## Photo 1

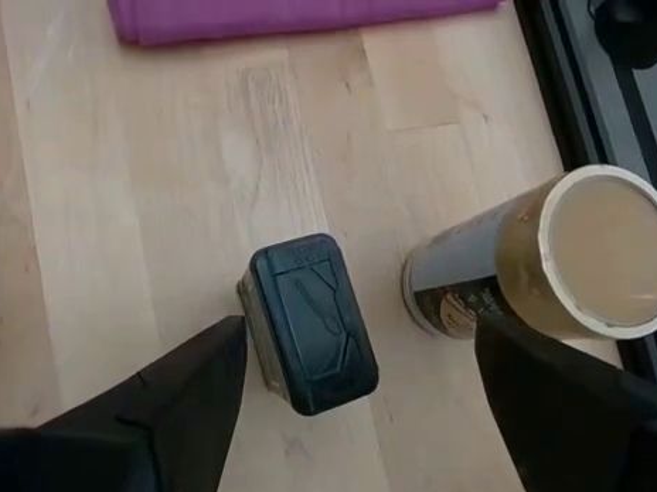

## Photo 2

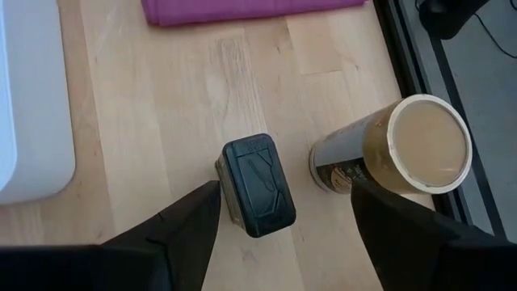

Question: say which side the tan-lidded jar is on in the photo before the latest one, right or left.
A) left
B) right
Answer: B

